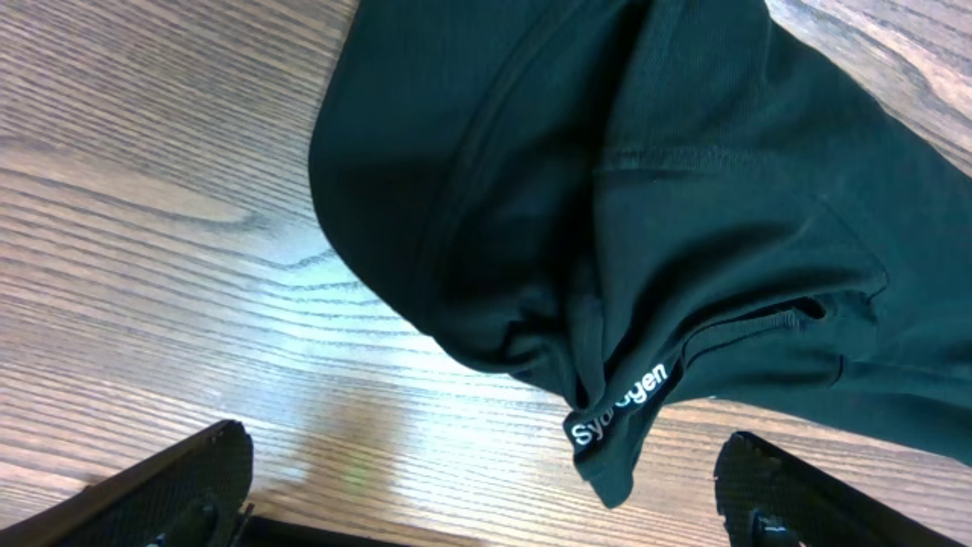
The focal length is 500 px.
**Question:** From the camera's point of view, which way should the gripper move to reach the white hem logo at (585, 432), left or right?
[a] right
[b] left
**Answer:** a

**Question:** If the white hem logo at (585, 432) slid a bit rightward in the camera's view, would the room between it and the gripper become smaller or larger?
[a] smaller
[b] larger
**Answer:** b

